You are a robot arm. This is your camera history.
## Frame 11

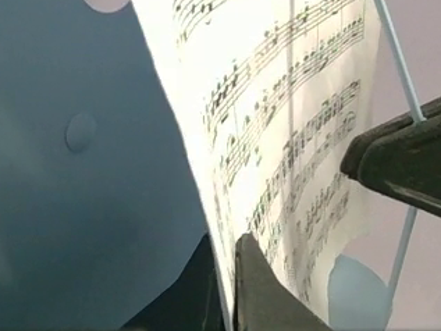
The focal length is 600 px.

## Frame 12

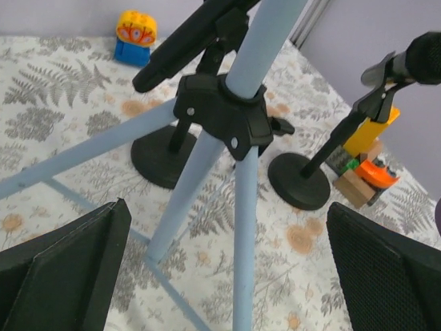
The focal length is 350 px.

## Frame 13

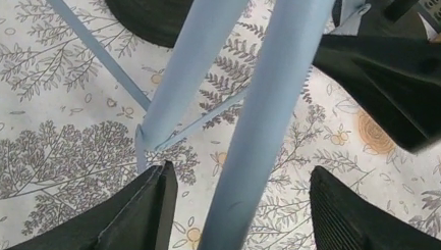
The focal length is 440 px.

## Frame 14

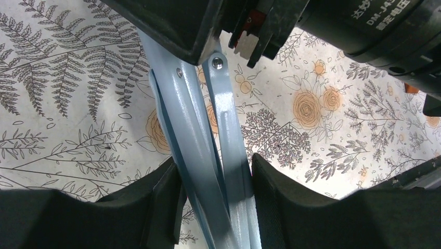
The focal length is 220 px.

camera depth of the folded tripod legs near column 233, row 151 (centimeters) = 11.5
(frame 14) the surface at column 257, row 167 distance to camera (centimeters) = 11.9
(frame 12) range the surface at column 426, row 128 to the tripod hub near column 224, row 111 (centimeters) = 70.5
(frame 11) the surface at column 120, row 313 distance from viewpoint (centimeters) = 14.6
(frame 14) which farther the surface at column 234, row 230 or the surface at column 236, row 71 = surface at column 236, row 71
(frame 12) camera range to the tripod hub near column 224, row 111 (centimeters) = 19.1
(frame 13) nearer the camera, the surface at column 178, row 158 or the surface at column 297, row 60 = surface at column 297, row 60
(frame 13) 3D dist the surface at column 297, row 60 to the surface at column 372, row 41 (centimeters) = 9.2
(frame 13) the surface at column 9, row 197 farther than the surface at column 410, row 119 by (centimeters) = 8.1
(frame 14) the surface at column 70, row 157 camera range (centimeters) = 14.8
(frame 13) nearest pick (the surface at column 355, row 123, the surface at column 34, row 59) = surface at column 34, row 59
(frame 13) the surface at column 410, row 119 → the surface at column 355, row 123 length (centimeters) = 19.9
